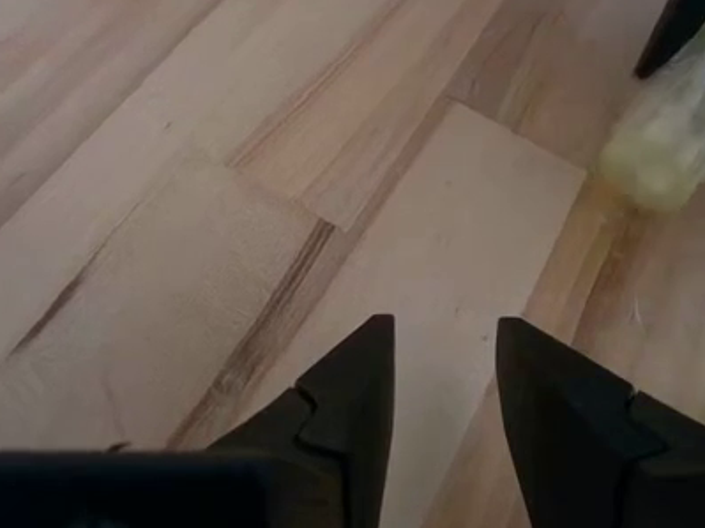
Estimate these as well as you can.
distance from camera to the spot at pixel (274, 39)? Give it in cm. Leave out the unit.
15.9
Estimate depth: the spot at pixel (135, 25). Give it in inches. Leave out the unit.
6.2
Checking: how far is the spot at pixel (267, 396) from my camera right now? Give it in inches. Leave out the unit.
4.9
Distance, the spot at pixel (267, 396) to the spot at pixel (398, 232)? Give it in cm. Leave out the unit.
4.9
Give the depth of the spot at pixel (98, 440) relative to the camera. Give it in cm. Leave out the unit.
12.0
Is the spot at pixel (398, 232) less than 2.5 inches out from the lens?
No.
